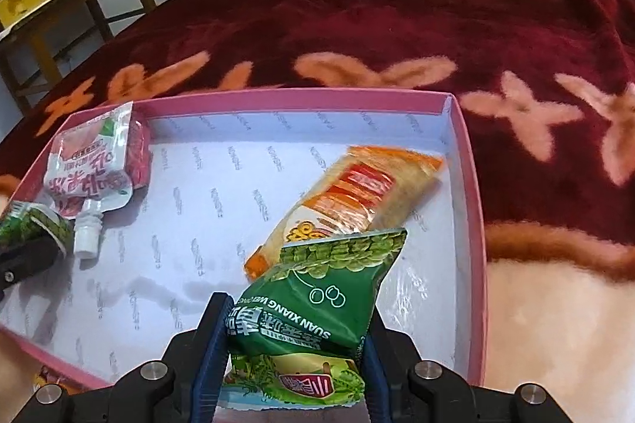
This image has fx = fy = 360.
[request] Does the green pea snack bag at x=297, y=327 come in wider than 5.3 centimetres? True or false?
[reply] False.
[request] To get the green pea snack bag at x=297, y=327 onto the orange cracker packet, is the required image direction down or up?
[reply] up
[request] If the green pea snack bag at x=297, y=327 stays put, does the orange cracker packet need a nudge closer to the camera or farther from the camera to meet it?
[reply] closer
